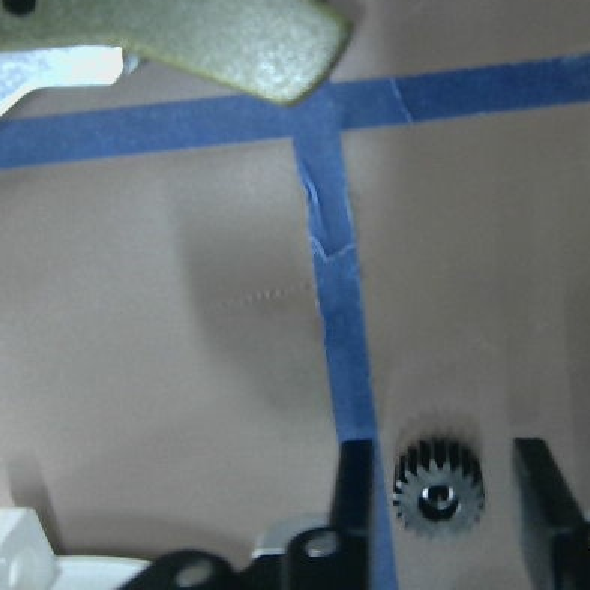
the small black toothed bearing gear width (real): 21 mm
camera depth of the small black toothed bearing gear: 160 mm
